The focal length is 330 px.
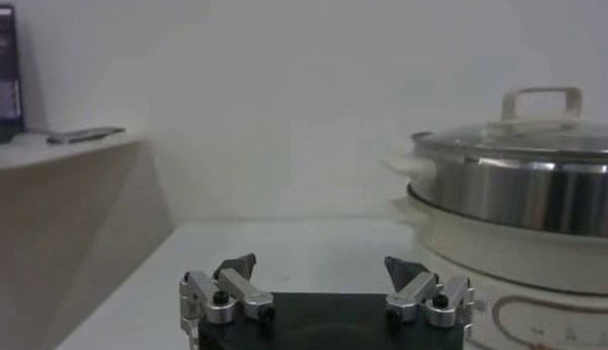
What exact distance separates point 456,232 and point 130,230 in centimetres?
72.5

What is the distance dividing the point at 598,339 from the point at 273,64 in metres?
0.657

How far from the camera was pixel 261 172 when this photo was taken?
757mm

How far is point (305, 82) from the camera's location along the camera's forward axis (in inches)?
28.32

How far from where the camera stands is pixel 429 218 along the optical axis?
37.8 centimetres

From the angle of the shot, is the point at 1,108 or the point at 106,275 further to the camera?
the point at 106,275

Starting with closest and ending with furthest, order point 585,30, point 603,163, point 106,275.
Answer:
point 603,163 → point 585,30 → point 106,275

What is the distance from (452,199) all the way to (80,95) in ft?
2.557

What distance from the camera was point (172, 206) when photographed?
776 mm

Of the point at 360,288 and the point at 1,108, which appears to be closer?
the point at 360,288

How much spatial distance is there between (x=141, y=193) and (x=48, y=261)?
0.297 metres

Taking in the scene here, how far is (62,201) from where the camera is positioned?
77.7cm

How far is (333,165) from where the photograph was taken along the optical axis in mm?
752

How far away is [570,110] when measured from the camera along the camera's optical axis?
0.389 m

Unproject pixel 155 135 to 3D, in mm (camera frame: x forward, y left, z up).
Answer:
(746, 330, 88)

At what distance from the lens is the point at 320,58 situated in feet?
2.326

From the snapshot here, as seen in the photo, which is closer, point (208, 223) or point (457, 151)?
point (457, 151)

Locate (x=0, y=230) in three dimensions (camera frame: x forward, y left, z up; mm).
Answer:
(793, 721, -132)

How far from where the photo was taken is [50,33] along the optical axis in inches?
28.07

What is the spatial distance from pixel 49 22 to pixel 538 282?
95.3 centimetres

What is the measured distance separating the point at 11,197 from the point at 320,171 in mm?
722

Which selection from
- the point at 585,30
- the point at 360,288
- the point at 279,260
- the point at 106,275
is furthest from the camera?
the point at 106,275

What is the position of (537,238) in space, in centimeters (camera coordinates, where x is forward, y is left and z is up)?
(28.6, -20.5, -5.6)
